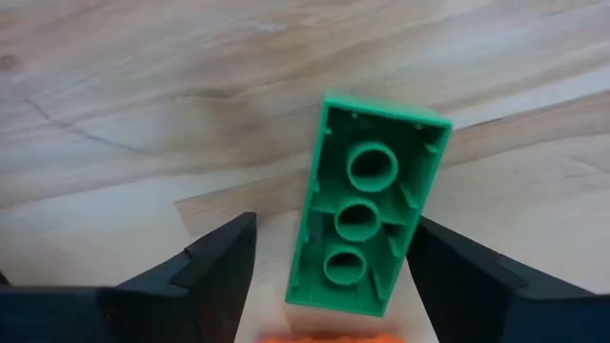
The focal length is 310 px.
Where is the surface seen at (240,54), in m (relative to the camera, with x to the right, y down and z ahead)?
(-0.019, -0.035, 0.089)

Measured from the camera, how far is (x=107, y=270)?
121mm

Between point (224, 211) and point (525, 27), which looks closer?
point (525, 27)

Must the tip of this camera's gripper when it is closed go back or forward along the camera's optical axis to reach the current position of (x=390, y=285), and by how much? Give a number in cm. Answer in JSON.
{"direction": "back", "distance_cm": 2.0}

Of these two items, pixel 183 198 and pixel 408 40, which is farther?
pixel 183 198

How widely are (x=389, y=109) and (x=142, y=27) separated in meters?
0.072

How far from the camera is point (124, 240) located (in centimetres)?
11.5

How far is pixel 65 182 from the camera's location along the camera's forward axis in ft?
0.348

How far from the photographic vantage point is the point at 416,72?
9.0 cm

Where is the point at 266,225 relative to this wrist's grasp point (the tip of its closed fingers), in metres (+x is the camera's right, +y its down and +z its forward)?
(-0.025, -0.001, 0.002)

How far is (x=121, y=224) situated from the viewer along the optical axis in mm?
112

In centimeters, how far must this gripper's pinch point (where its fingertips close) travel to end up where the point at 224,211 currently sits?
4.0

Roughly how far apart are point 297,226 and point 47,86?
9.0 cm

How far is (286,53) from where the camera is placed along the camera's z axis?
0.291ft

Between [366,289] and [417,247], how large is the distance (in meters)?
0.021

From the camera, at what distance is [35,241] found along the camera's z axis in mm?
116

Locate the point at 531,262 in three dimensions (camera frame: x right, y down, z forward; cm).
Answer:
(8.5, 3.4, 11.6)

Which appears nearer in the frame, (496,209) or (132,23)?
(132,23)

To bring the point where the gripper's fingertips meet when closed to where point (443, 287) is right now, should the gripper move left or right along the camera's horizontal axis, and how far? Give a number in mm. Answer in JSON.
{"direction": "right", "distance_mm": 26}

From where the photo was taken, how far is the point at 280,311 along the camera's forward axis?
128 millimetres

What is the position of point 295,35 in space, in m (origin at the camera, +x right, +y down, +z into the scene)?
(-0.003, -0.039, 0.087)

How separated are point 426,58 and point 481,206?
55mm

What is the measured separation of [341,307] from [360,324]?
4.4 centimetres

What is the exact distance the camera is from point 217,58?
9.0 cm

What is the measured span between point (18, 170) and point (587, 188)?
0.194m
